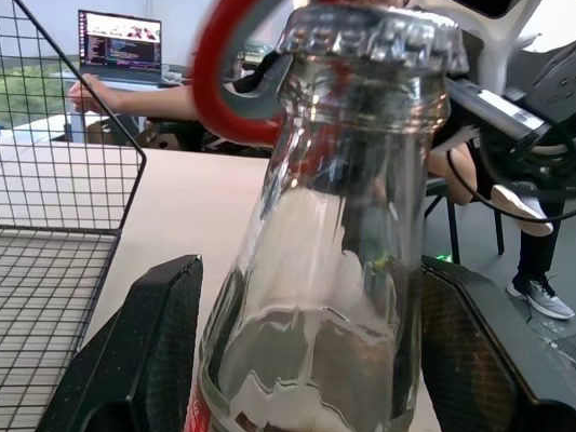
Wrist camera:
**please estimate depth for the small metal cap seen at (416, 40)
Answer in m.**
0.07

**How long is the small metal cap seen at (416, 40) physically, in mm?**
30

